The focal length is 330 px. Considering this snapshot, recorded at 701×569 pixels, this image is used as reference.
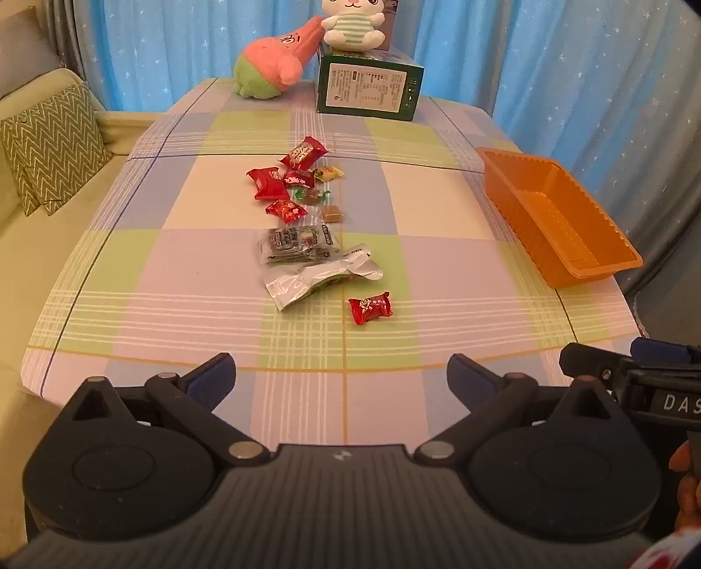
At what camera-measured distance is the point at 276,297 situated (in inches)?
12.13

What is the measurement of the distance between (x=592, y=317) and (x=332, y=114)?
1.927ft

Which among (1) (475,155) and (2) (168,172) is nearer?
(2) (168,172)

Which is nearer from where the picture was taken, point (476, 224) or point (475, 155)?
point (476, 224)

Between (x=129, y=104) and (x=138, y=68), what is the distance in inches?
7.39

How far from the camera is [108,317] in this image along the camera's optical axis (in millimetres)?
276

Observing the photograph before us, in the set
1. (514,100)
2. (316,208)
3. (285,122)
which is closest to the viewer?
(316,208)

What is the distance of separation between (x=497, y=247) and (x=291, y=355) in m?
0.31

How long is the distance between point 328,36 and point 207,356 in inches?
22.66

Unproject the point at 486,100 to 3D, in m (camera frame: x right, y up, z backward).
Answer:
(0.420, 0.512, -0.785)

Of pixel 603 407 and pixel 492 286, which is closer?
pixel 603 407

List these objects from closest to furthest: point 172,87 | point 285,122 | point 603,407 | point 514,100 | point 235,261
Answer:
point 603,407
point 235,261
point 285,122
point 514,100
point 172,87

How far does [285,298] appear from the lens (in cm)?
30.2

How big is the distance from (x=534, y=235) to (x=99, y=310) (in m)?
0.53

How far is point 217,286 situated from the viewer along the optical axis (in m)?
0.32

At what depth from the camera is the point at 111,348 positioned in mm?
256

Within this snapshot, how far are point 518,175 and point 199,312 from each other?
1.772ft

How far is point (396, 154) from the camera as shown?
53.1 centimetres

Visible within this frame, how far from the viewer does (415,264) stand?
1.227 feet

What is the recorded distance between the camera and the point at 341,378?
27.6 cm

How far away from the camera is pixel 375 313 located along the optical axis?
0.31 m

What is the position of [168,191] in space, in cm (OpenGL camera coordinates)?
(-24.5, 12.2, -40.7)

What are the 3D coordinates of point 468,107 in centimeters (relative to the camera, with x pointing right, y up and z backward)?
(35.5, 47.4, -78.4)
